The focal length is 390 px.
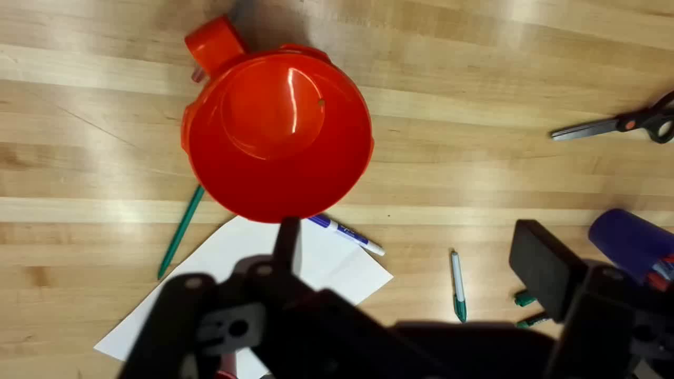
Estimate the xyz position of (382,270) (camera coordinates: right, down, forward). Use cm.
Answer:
(5.5, 10.0, 48.0)

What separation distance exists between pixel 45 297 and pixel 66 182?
0.130 m

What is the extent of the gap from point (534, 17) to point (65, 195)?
0.459 metres

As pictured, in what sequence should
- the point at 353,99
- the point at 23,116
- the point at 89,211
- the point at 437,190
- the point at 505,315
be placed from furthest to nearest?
1. the point at 505,315
2. the point at 437,190
3. the point at 89,211
4. the point at 23,116
5. the point at 353,99

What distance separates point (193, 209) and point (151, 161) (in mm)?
59

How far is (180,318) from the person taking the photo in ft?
0.300

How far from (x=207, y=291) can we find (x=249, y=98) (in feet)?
0.822

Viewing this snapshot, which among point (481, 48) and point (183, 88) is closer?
point (183, 88)

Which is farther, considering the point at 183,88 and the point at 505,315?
the point at 505,315

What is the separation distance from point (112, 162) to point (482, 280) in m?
0.471

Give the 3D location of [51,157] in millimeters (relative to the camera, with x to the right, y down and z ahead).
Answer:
(-238, -27, 322)

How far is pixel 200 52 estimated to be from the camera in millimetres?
276

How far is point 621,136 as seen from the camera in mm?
474

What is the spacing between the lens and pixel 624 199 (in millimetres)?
533

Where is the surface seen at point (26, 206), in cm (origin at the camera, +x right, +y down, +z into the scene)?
(-27.1, 1.4, 33.6)

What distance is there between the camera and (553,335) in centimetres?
66.0

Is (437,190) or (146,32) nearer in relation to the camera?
(146,32)

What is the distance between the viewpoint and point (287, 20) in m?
0.317

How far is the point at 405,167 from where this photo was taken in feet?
1.368

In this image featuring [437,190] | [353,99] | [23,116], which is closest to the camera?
[353,99]

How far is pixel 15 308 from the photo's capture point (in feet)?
1.234

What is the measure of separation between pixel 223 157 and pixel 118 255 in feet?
0.538

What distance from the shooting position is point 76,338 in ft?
1.354
